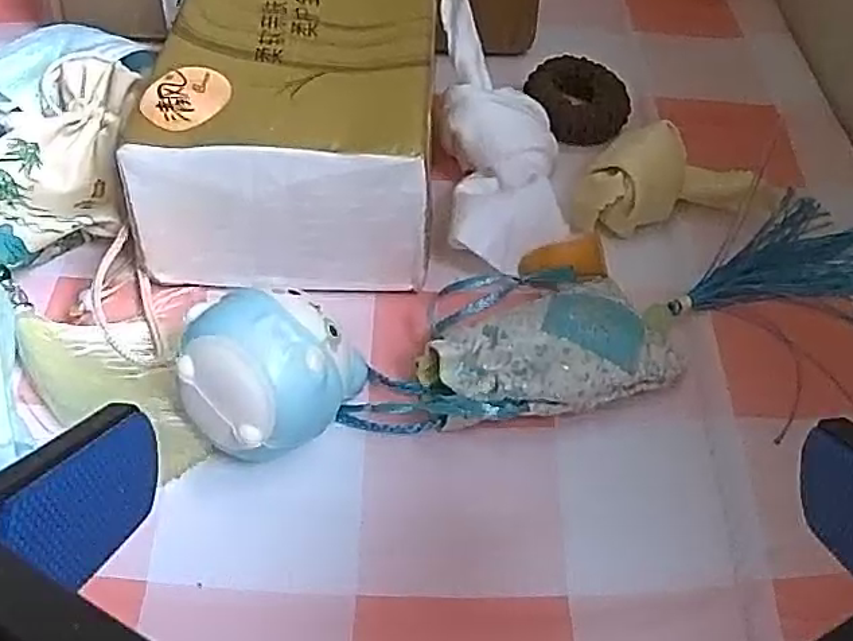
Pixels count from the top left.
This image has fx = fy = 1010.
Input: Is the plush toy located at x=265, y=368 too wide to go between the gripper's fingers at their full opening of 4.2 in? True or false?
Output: False
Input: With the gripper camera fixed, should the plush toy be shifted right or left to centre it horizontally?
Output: Right
